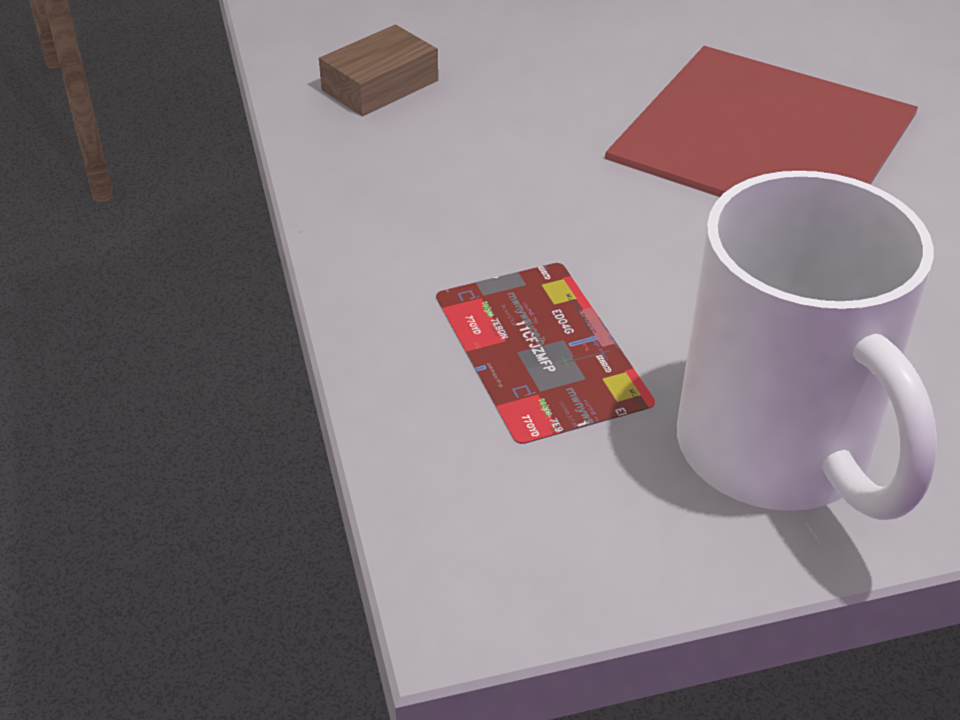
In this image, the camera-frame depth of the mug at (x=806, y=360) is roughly 38.0 centimeters.
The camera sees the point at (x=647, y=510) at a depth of 42.6 centimeters.
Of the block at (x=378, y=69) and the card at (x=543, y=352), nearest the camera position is the card.
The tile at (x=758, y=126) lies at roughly 58.4 centimeters from the camera.
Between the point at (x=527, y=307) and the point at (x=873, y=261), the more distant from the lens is the point at (x=527, y=307).
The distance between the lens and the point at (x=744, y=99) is 60.0 centimeters.
